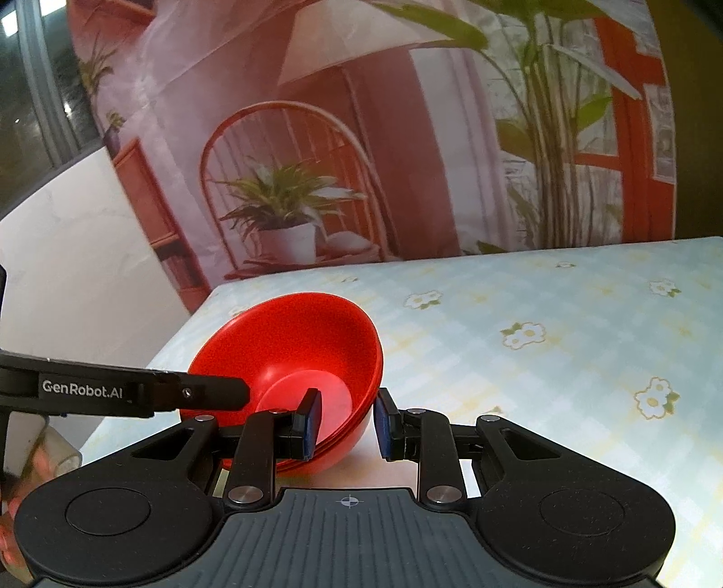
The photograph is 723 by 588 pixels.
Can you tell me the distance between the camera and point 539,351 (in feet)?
0.922

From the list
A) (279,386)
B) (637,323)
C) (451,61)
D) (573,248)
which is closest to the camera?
(279,386)

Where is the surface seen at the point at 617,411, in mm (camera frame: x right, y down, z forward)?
(212, 72, 196)

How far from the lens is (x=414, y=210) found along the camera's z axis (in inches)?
21.67

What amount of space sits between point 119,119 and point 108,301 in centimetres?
58.4

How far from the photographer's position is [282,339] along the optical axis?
22.5cm

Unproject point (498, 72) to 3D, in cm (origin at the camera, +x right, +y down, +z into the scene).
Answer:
(21.2, -34.5, 34.7)

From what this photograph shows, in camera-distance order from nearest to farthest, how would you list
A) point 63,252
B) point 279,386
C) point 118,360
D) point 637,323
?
point 279,386 → point 637,323 → point 63,252 → point 118,360

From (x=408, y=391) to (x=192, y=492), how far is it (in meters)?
0.268

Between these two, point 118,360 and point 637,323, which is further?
point 118,360

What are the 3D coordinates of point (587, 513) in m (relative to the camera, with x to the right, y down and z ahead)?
(0.044, 0.036, 0.043)

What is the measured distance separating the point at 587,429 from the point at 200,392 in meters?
0.263

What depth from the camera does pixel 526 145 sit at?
402 millimetres

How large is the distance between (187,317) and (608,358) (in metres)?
1.190

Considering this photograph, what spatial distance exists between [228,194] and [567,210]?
658mm

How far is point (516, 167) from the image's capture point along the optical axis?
43.0cm

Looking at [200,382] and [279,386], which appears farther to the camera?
[279,386]

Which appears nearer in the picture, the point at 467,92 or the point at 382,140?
the point at 467,92

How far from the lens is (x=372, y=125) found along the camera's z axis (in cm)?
47.6

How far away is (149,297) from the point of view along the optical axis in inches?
40.08

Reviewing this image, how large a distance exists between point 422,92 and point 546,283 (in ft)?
1.063

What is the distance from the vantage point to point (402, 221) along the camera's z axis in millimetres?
573

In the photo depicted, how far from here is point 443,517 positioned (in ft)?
0.168
